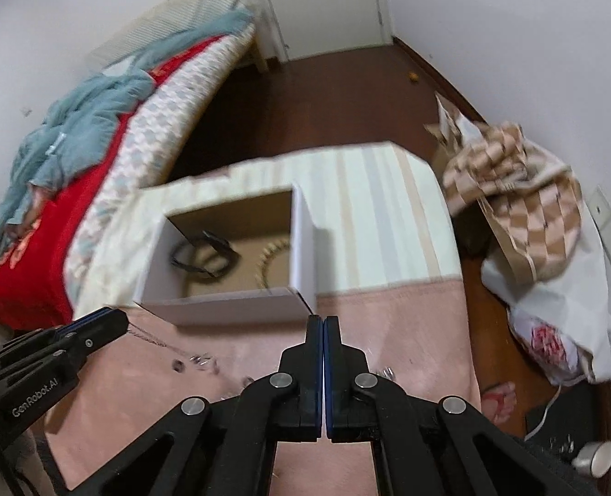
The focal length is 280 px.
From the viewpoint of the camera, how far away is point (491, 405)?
1.476 feet

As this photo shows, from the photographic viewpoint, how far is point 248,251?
33.9 centimetres

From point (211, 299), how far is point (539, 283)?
0.638m

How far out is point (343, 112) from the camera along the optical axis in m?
1.263

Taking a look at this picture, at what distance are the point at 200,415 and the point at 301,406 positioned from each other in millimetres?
26

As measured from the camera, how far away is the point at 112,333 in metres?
0.147

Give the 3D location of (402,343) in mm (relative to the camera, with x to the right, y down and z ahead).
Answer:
(88, 87, 237)

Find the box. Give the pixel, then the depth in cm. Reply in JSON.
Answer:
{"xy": [228, 302], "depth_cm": 23.6}

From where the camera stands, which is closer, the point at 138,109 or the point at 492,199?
the point at 492,199

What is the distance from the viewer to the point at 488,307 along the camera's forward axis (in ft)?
1.998

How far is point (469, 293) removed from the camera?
64.6 cm

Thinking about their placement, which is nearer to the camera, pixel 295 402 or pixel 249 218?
pixel 295 402

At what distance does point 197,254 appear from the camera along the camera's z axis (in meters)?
0.355

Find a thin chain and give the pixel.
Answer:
(150,336)

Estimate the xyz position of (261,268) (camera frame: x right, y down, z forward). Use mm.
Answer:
(-49, 23, 317)

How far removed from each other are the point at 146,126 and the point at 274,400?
2.733 feet

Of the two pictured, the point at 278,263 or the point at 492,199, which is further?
the point at 492,199

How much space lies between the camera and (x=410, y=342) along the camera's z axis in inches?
9.26

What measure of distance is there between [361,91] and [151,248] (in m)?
1.441
